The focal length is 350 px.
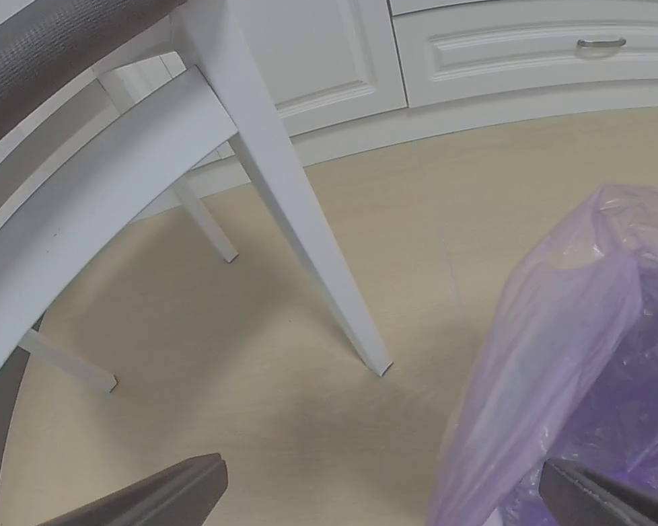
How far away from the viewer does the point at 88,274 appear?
83.1 centimetres

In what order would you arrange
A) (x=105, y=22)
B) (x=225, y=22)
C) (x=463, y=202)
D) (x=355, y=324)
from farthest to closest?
(x=463, y=202), (x=355, y=324), (x=225, y=22), (x=105, y=22)

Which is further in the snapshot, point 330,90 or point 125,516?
point 330,90

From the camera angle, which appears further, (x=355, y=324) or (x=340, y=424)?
(x=340, y=424)

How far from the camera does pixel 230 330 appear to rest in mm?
556

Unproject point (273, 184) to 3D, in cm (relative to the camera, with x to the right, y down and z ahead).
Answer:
(-3.2, -4.5, 20.1)

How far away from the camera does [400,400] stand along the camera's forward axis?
39.8 cm

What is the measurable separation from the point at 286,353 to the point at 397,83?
51.6cm

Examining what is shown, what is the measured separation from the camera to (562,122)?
61.9cm

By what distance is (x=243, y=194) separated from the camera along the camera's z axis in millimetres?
785

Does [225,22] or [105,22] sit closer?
[105,22]

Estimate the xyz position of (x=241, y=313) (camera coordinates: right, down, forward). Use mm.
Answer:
(-145, 82, 570)

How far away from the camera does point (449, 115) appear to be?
26.23 inches

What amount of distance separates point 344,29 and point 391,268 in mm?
410

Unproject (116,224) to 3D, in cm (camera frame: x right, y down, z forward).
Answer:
(-9.8, -1.9, 15.0)

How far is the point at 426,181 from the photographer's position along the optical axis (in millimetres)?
626

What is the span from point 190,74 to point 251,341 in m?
0.44

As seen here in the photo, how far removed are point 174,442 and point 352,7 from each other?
730 mm

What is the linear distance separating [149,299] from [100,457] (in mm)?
310

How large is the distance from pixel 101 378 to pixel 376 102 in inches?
28.02

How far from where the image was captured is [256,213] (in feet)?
2.38

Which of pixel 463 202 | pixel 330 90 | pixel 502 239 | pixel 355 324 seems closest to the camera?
pixel 355 324

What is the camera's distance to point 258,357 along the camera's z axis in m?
0.51
